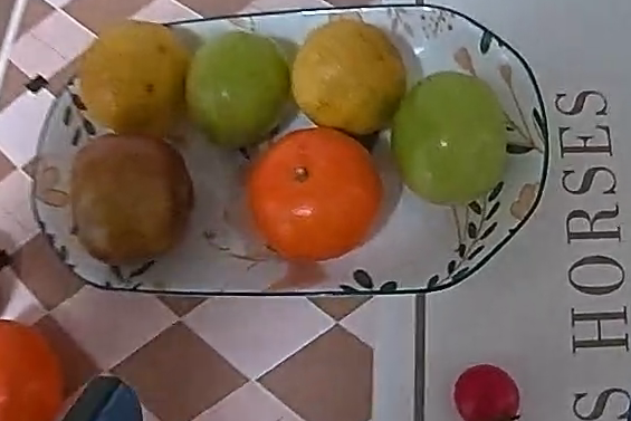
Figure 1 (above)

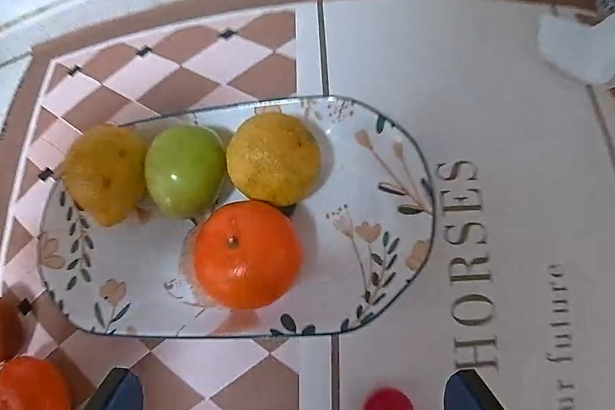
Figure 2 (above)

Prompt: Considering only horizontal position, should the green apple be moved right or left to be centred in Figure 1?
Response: Left.

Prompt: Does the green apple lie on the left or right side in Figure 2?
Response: Left.

